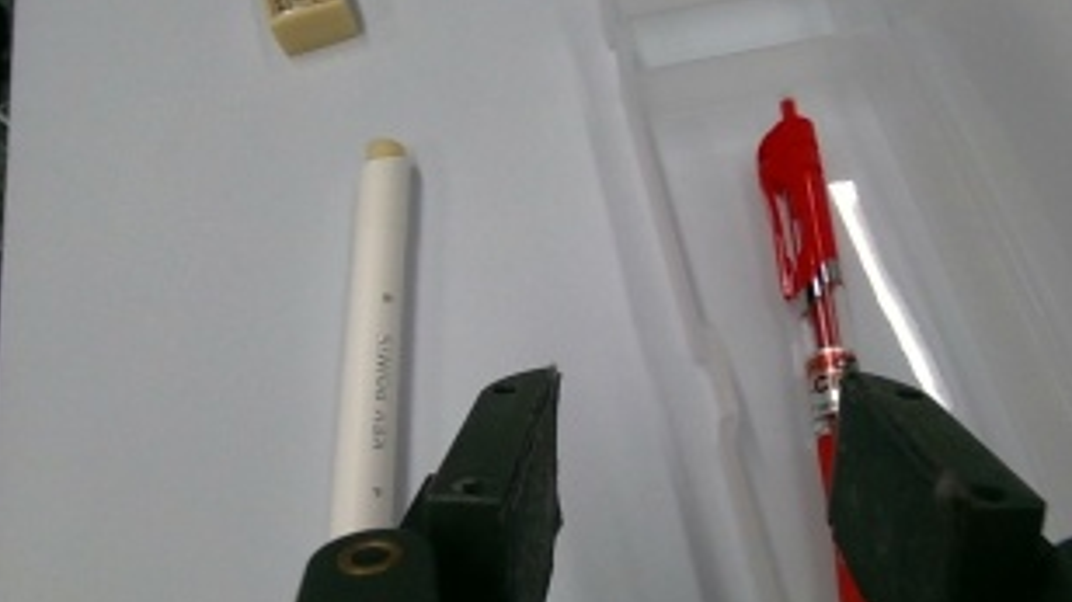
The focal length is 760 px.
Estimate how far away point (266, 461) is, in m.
0.177
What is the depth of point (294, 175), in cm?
21.0
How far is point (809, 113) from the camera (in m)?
0.211
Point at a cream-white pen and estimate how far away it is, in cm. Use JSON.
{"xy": [363, 481], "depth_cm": 16.3}
